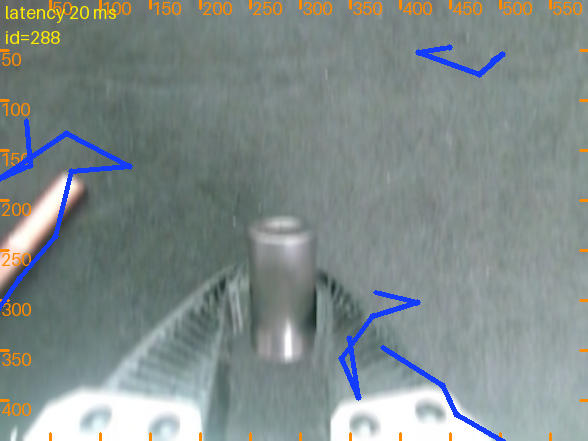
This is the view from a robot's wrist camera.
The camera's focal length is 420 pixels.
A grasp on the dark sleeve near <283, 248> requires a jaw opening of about 1.7 centimeters.
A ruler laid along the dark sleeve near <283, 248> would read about 3.8 centimeters.
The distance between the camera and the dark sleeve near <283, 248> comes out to 10.7 centimeters.
